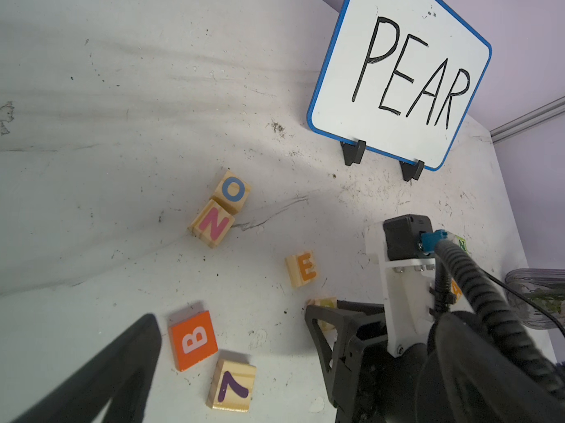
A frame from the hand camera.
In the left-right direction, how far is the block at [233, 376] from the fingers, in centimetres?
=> left by 5.4 centimetres
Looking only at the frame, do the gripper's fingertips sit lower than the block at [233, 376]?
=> no
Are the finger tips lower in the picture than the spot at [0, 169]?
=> yes
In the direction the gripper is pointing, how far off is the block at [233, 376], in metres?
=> 0.064 metres
